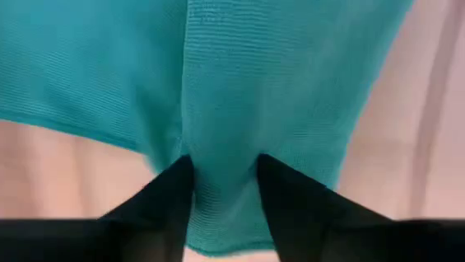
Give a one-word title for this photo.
Cloth
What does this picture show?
A blurry close-up shows a teal cloth over a pale surface, with two dark gripper fingers at the bottom edge.
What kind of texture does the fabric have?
The fabric has fine, ribbed lines running across it.
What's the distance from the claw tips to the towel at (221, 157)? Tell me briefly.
1 cm away.
